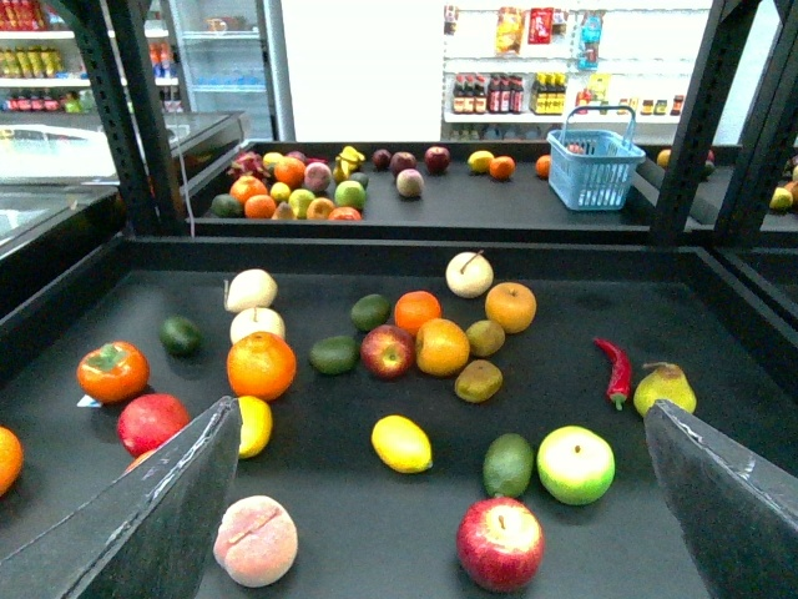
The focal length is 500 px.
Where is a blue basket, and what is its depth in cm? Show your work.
Pixel: (591, 180)
Opposite edges: (551, 158), (645, 158)
Size in pixels = 645 - 551 = 94 px
Physical size: about 25.9 cm
Depth = focal length * physical size / size in pixels = 500 * 25.9 / 94 = 137.8 cm
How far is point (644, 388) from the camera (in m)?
0.683
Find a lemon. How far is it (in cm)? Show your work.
Pixel: (400, 442)
Opposite edges: (378, 421), (426, 468)
Size in pixels = sqrt((426 - 378)^2 + (468 - 421)^2) = 67 px
Physical size: about 8.6 cm
Depth = focal length * physical size / size in pixels = 500 * 8.6 / 67 = 64.2 cm
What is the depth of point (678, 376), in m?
0.673
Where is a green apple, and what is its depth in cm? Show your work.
Pixel: (575, 458)
Opposite edges: (576, 426), (576, 504)
Size in pixels = 504 - 426 = 78 px
Physical size: about 9.0 cm
Depth = focal length * physical size / size in pixels = 500 * 9.0 / 78 = 57.7 cm
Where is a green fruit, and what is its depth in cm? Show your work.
Pixel: (508, 464)
Opposite edges: (484, 465), (533, 465)
Size in pixels = 533 - 484 = 49 px
Physical size: about 5.6 cm
Depth = focal length * physical size / size in pixels = 500 * 5.6 / 49 = 57.1 cm
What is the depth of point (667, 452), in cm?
9.5
